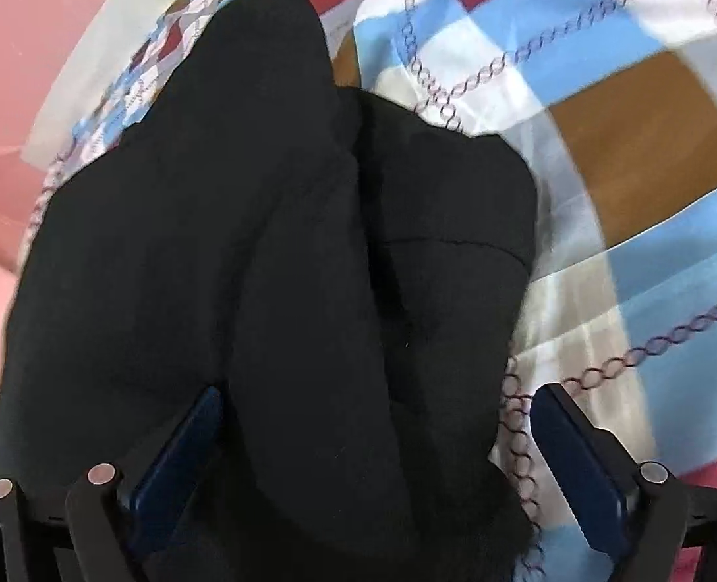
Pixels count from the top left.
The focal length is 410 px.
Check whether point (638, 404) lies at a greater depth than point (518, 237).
No.
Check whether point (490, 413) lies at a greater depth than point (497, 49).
No.
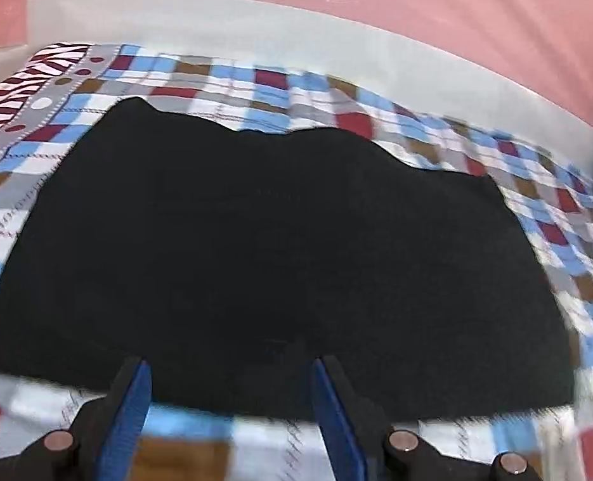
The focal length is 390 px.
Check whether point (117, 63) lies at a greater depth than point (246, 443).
Yes.
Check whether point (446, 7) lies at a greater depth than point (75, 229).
Yes.
